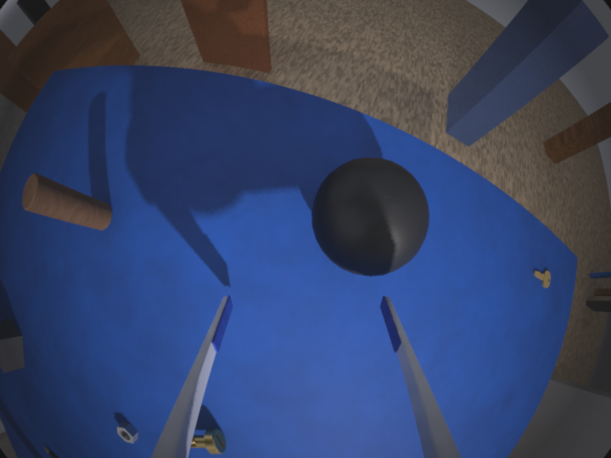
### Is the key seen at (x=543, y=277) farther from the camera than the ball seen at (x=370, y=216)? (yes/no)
Yes.

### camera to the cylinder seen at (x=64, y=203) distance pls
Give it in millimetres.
96 mm.

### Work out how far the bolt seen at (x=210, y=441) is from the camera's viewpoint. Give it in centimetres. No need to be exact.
11 cm.

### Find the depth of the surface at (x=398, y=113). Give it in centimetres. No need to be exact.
112 cm.

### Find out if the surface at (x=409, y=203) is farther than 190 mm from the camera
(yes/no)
No.

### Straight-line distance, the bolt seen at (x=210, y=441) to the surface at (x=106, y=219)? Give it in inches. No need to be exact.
8 in.

